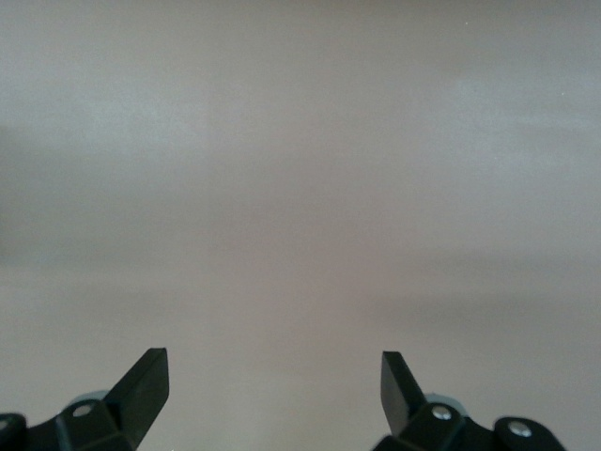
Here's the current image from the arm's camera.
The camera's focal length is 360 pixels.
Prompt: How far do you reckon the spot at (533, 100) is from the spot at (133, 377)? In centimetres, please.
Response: 60.0

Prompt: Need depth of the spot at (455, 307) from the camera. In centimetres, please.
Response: 56.2

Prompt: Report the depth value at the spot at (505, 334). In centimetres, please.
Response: 56.5

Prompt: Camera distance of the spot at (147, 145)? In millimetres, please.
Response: 538

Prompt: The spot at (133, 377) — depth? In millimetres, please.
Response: 126

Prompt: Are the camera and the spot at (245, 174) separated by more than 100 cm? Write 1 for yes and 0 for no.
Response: 0

